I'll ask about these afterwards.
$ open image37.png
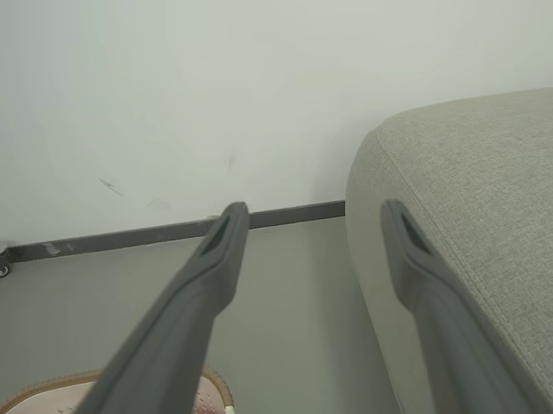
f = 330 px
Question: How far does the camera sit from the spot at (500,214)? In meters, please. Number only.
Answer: 0.252

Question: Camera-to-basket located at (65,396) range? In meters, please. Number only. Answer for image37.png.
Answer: 0.419

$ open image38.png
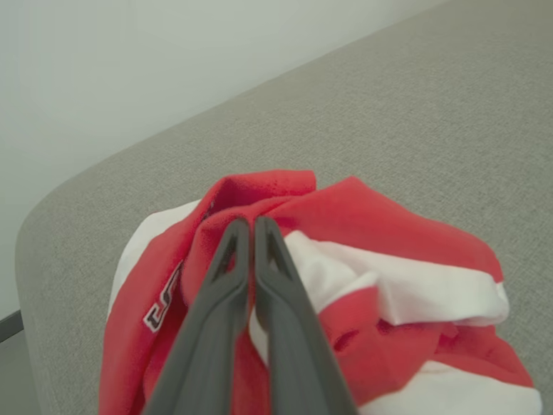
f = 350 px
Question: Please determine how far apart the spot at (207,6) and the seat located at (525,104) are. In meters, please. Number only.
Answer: 0.470

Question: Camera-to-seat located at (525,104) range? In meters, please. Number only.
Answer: 0.342

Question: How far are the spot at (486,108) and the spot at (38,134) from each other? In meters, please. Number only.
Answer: 0.582

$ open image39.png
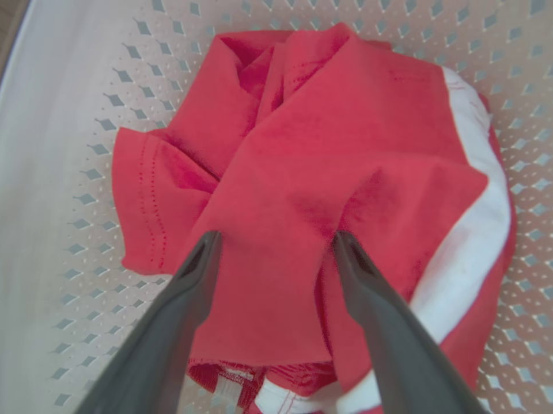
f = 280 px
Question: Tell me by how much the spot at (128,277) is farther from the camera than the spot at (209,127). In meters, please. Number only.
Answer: 0.028

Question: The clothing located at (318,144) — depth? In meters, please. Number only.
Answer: 0.112

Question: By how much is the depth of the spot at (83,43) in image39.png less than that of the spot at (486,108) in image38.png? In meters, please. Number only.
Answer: 0.227

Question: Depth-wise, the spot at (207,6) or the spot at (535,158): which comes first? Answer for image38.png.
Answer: spot at (535,158)

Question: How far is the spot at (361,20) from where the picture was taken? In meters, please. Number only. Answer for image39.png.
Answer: 0.156

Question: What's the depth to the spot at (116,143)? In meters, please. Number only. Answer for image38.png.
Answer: 0.596

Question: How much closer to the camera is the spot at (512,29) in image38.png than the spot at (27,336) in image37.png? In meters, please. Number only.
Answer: 0.181

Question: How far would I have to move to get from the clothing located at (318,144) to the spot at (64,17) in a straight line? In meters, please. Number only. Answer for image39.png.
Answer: 0.111

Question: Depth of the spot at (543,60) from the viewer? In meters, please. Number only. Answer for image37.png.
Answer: 0.607

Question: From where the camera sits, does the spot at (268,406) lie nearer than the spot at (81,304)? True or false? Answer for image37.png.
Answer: true

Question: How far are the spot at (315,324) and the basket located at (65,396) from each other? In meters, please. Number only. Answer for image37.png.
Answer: 0.394

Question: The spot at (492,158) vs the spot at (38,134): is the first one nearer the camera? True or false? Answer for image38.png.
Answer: true

